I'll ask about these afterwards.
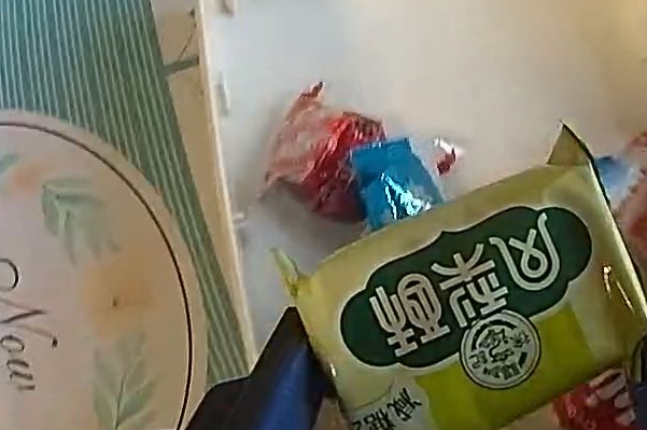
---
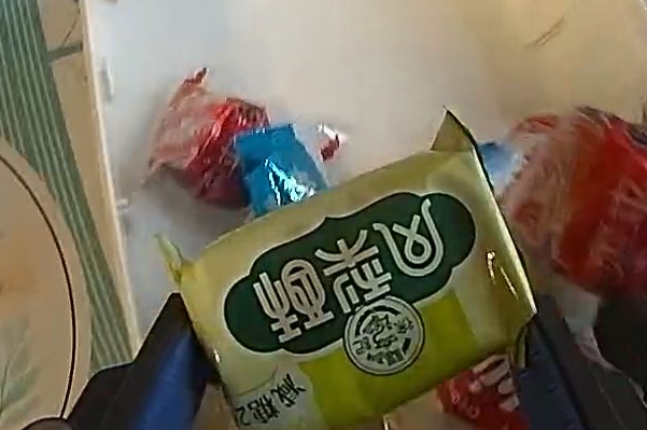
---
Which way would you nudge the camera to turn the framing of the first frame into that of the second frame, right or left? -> right
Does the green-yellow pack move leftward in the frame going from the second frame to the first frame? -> no
